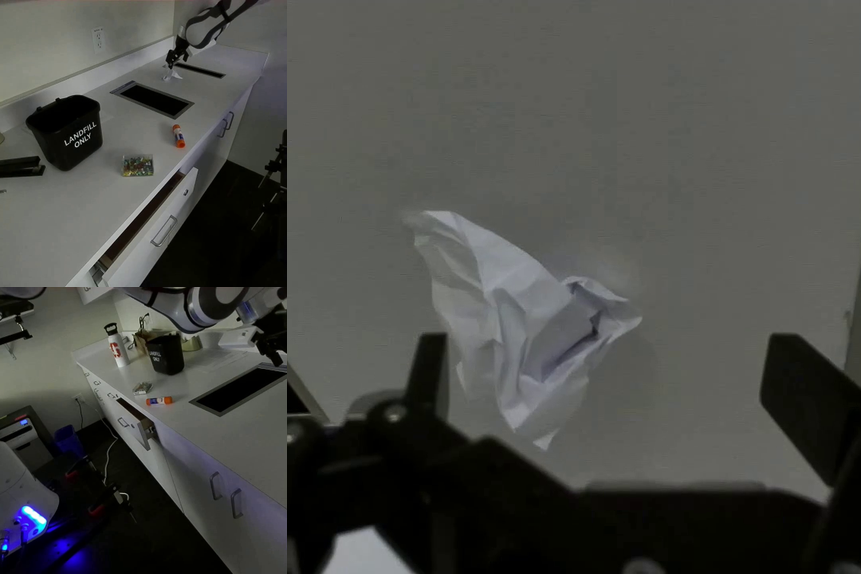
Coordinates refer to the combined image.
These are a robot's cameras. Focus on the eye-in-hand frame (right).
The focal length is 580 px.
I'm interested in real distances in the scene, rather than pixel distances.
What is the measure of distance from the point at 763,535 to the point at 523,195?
0.591ft

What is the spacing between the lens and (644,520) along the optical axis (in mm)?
87

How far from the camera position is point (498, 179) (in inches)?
9.50

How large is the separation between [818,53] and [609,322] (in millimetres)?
138

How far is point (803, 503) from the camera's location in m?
0.099

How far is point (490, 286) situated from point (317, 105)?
0.101 meters

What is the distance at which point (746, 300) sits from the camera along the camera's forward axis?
27.9cm

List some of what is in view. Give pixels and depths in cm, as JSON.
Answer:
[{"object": "paper", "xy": [504, 319], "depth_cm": 25.1}]

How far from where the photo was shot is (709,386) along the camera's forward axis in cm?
32.3

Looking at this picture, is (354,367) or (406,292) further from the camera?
(354,367)

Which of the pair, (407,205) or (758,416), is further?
(758,416)

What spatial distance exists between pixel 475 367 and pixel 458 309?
29 mm

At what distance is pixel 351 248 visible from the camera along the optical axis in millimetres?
271

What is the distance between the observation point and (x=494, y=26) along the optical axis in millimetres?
200

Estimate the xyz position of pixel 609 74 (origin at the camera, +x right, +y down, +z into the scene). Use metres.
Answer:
(0.012, -0.075, 0.210)

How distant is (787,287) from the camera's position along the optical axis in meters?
0.272

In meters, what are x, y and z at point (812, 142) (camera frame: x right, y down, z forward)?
(0.085, -0.052, 0.225)

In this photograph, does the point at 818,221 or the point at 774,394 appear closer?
the point at 774,394
